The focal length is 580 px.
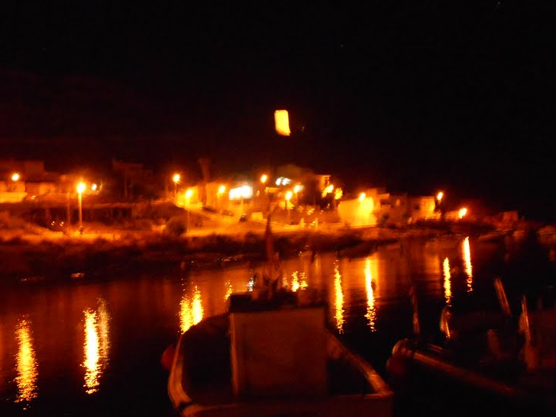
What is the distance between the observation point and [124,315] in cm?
1633

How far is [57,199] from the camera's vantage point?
147 feet

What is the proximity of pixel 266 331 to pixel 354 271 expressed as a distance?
22311 mm

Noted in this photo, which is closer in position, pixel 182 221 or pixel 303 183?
pixel 182 221

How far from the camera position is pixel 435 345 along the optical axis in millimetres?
9398

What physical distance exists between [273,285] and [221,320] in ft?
12.0

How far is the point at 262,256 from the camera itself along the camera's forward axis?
34659 millimetres

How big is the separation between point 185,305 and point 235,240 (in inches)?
794

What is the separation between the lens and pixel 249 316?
530 centimetres

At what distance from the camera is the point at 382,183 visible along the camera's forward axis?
227ft

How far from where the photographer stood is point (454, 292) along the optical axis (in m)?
19.9

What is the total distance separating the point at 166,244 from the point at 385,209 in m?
28.0

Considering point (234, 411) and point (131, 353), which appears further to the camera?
point (131, 353)

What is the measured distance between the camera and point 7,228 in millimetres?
36020

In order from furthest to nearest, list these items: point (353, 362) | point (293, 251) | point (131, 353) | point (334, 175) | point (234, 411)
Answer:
point (334, 175) → point (293, 251) → point (131, 353) → point (353, 362) → point (234, 411)

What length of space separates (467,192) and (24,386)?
75.7 metres

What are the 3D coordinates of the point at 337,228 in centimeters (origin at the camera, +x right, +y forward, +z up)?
(496, 4872, -171)

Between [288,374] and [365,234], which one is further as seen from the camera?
[365,234]

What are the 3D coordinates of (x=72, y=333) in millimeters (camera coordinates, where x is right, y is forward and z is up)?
(-4949, 13773, -3015)

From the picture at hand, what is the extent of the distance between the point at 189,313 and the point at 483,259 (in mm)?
21785

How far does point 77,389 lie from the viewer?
366 inches

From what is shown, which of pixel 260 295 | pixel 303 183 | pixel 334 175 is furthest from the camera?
pixel 334 175

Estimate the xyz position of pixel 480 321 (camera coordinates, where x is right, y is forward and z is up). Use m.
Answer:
(3.84, 11.09, -2.16)
